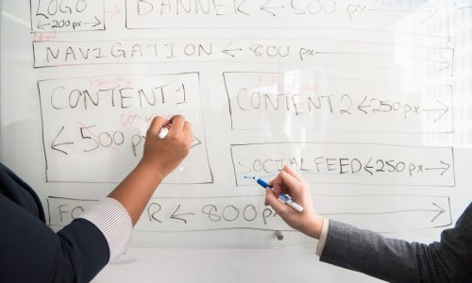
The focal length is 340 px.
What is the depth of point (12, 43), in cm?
75.3
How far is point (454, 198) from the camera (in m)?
0.757
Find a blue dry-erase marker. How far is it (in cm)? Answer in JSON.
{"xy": [280, 196], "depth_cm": 67.3}
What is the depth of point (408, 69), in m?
0.742
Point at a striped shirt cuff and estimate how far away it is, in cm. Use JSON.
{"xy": [112, 224], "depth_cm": 51.0}
